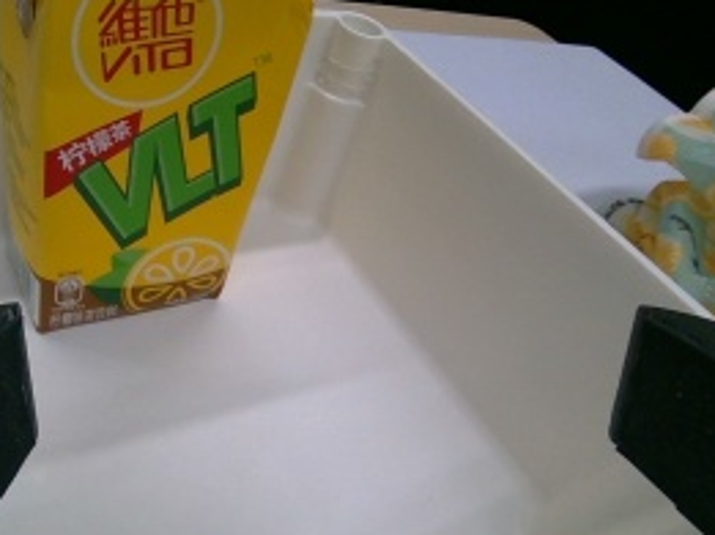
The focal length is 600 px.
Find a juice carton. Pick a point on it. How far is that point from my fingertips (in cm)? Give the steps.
Where the fingertips would meet: at (338, 334), depth ≈ 11.2 cm
Juice carton: at (146, 78), depth ≈ 13.7 cm
Forward = object depth - fingertip depth = 13.7 - 11.2 = 2.5 cm
Right of the fingertips ≈ -4.2 cm
Down from the fingertips ≈ -5.9 cm
Total distance = sqrt(forward^2 + right^2 + down^2) = sqrt(2.5^2 + (-4.2)^2 + (-5.9)^2) = 7.7 cm
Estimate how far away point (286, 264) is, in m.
0.24
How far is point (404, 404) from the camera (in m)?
0.20
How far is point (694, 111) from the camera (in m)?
0.26
